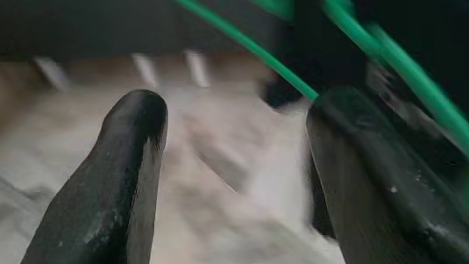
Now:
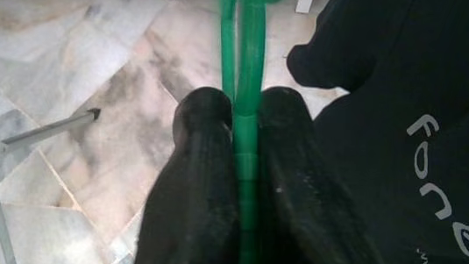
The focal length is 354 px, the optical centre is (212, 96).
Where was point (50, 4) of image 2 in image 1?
[100, 104]
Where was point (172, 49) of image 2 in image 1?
[206, 128]
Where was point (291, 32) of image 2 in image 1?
hidden
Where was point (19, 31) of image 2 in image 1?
[74, 127]
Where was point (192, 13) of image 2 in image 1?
[223, 97]
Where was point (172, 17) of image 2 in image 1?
[205, 102]
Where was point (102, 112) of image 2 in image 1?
hidden
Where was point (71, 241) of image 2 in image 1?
out of view
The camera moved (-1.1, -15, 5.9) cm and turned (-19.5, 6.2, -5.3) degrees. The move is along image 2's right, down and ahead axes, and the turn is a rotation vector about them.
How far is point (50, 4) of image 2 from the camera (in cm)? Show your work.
Match in image 1: (100, 104)
Lens distortion: small
Without the rotation = (100, 104) rotated by (19.5, -6.2, 5.3) degrees = (53, -37)
Parallax in y = -37 - 4 = -41 px
Pixels from centre = -37 - 96 = -133 px
Depth = (focal length * move down - pixels from centre * move ahead) / parallax = (354 * (-15) - (-133) * 5.9) / (-41) = (-5310 - (-784.7)) / (-41) = -4525.3 / (-41) = 110.4 cm
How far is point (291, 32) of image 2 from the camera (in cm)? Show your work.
Match in image 1: hidden, so can't triangulate
Estimated depth ≈ 102.1 cm
